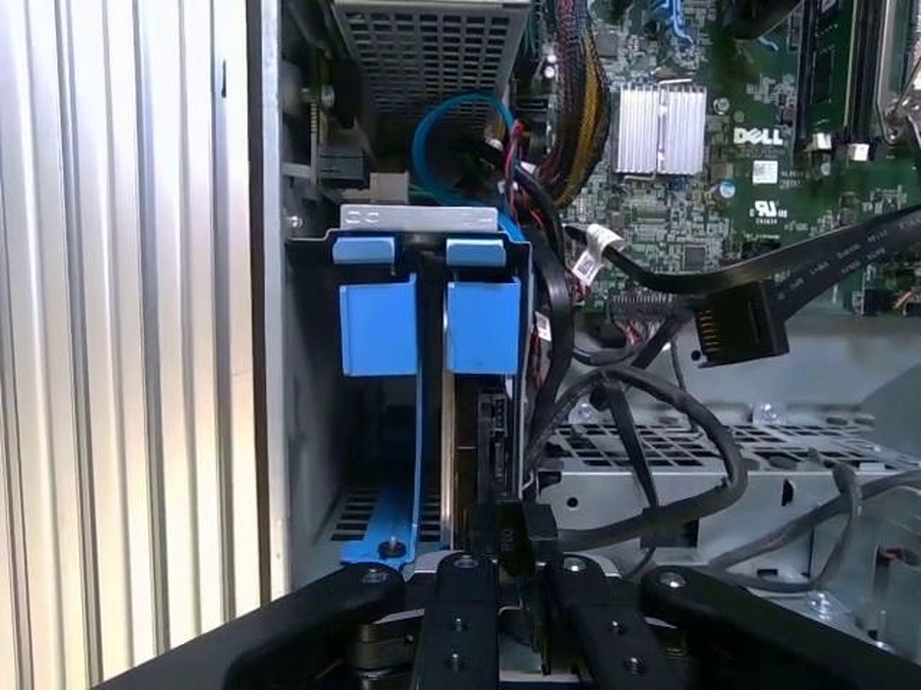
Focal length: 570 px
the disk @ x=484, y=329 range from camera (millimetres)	162
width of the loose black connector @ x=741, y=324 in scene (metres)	0.014
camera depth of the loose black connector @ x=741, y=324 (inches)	4.0
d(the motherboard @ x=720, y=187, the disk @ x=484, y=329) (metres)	0.196
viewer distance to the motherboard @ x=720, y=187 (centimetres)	29.0
